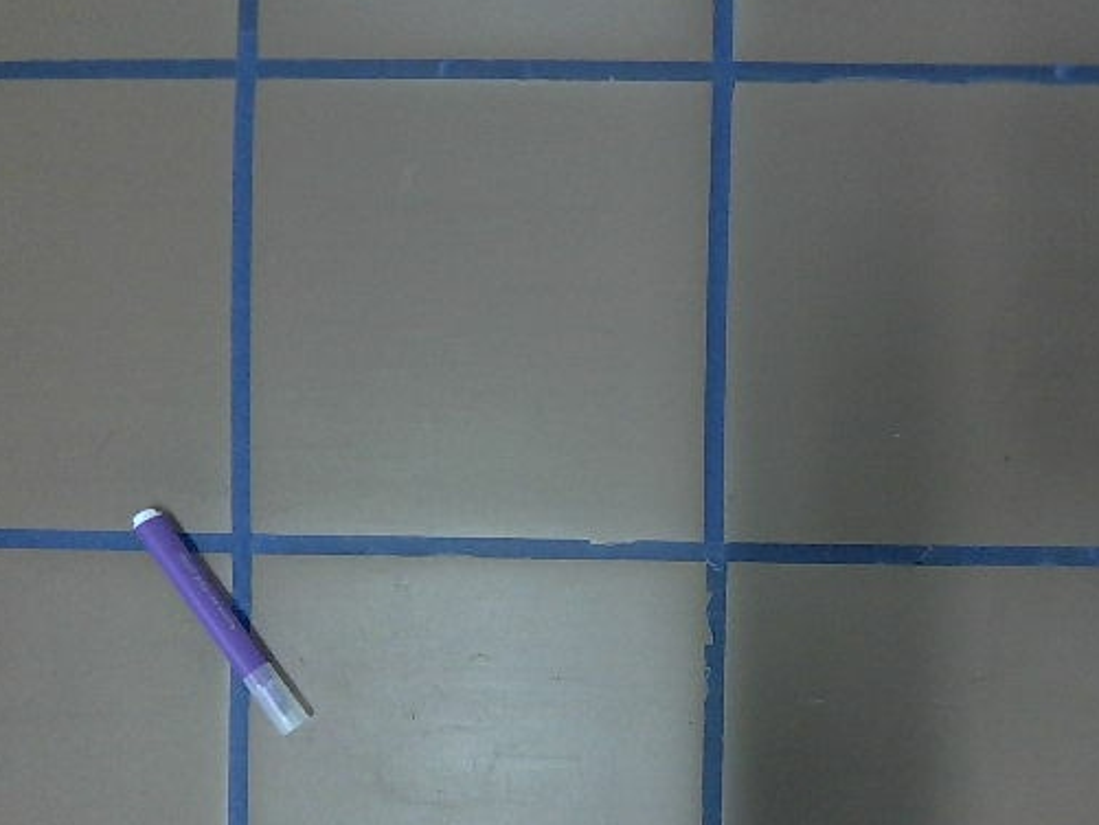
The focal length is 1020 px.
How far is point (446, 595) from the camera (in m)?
0.518
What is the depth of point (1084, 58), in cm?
50.4
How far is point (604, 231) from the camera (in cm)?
51.2
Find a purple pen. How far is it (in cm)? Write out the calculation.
Position in the image: (159, 534)
Endpoints: (144, 512), (297, 726)
Apparent size = sqrt((297 - 144)^2 + (726 - 512)^2) = 263 px
Physical size: about 13.4 cm
Depth = focal length * physical size / apparent size = 1020 * 13.4 / 263 = 52.0 cm
